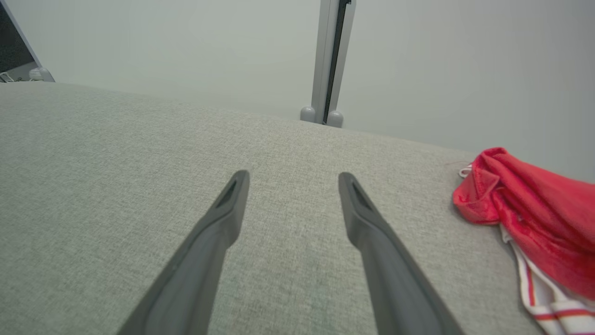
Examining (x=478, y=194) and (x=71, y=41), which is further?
(x=71, y=41)

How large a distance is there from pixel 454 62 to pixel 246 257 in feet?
1.682

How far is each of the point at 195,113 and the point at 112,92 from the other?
17.2 centimetres

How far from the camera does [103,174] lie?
194 mm

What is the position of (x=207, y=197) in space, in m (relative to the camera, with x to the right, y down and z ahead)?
(-0.071, 0.026, 0.181)

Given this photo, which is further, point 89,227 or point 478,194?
point 478,194

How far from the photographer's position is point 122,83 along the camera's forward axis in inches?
27.36

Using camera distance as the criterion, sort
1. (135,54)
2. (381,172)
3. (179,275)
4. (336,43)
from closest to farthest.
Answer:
(179,275) < (381,172) < (336,43) < (135,54)

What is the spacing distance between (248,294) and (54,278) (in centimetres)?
11.8

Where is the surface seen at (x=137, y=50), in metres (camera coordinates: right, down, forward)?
(-0.435, -0.312, 0.608)

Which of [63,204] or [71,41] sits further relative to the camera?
[71,41]

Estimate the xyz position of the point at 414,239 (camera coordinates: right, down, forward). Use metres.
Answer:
(0.086, 0.055, 0.164)

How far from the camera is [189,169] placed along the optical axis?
204 mm

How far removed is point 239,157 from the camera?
0.733 feet

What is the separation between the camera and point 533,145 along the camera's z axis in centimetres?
47.5

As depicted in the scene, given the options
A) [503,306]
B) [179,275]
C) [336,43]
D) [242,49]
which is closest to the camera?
[179,275]

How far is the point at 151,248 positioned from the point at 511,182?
0.267 metres

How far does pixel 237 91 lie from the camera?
0.599 m

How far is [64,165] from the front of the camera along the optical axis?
201 millimetres

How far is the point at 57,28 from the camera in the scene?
0.632 m

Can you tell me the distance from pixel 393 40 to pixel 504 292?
1.459 feet

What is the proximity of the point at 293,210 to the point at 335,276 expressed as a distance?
57mm

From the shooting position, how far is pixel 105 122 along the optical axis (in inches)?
10.50
